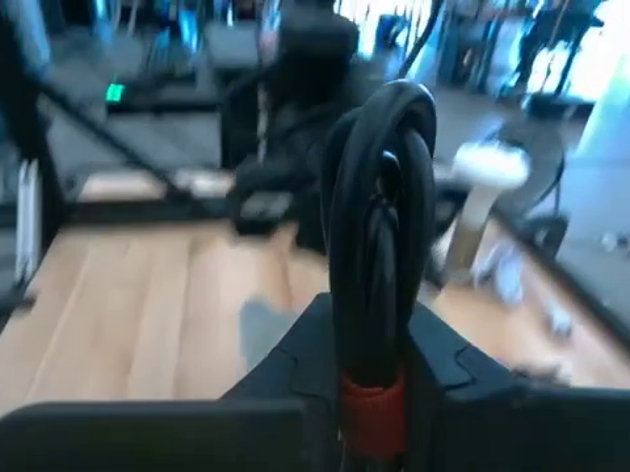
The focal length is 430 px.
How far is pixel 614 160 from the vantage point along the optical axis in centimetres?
337.1

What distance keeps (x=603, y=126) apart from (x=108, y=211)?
4.741 meters

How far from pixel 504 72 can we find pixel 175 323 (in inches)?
206.67

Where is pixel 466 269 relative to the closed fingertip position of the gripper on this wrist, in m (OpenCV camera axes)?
(0.204, 0.028, 0.494)

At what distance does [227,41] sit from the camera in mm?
1184

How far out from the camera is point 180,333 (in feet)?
1.603

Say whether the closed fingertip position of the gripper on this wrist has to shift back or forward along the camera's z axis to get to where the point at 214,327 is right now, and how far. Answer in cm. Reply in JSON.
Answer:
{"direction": "forward", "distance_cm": 39.3}

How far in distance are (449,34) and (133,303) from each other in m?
5.355

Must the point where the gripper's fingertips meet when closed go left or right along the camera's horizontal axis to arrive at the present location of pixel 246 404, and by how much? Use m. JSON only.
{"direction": "left", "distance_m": 0.017}

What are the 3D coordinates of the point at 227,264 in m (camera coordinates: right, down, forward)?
(-0.123, 0.040, 0.603)

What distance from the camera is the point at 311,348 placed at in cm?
7.3

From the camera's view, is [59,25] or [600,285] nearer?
[600,285]

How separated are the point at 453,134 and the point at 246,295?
3484mm

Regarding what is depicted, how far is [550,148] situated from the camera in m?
2.380

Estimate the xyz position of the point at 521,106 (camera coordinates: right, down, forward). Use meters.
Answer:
(2.144, -1.341, 4.390)

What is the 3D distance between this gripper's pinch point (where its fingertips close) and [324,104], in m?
0.239

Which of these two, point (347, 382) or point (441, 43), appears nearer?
point (347, 382)

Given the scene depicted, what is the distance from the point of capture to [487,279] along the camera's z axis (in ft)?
1.970

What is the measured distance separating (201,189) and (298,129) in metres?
0.497

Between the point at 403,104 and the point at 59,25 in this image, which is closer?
the point at 403,104

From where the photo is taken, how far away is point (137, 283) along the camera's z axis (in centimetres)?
55.6

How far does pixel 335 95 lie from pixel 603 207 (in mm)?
3003

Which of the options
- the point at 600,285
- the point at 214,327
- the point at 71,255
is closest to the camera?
the point at 214,327

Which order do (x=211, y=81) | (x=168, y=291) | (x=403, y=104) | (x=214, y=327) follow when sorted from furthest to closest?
(x=211, y=81), (x=168, y=291), (x=214, y=327), (x=403, y=104)

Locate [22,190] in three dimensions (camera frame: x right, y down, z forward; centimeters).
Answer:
(-39.7, -6.2, 57.7)

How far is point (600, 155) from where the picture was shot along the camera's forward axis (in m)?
3.467

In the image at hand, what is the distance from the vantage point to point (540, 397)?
40mm
